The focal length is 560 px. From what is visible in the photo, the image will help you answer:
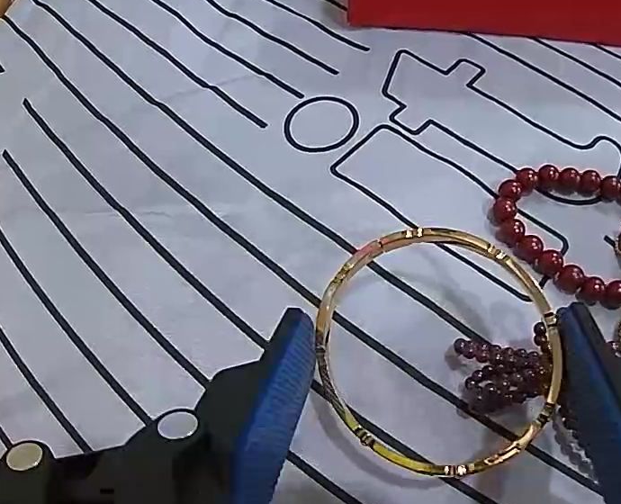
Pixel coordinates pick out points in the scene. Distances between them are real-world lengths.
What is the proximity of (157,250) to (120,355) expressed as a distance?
0.034m

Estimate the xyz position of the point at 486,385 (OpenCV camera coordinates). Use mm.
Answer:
(43, 35, 134)

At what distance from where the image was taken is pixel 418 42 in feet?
0.677

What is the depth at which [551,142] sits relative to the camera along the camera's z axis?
0.177m

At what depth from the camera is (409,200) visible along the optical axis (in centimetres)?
16.8

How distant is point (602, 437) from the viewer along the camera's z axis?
80 mm

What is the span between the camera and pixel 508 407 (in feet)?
0.439

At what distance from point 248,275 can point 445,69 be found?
0.361 ft

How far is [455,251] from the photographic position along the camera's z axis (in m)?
0.158

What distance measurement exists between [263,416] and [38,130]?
0.503 ft

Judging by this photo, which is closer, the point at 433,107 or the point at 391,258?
the point at 391,258

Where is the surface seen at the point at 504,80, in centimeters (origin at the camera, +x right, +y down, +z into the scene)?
(7.3, -6.5, 19.4)

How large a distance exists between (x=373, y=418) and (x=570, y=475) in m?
0.053

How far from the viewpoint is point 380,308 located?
0.150 m

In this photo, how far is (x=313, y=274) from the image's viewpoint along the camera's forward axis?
15.6 centimetres

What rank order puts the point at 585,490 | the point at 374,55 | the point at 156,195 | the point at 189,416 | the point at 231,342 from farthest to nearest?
the point at 374,55
the point at 156,195
the point at 231,342
the point at 585,490
the point at 189,416

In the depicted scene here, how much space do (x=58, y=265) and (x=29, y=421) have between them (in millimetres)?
48

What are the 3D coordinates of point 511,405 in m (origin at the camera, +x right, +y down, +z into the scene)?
(0.050, 0.041, 0.134)

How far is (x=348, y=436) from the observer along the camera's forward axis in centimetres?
13.3

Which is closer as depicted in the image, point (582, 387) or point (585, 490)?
point (582, 387)

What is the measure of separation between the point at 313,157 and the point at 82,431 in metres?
0.110

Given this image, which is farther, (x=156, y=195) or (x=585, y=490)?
(x=156, y=195)

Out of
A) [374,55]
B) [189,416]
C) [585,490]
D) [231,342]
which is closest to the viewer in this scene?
[189,416]
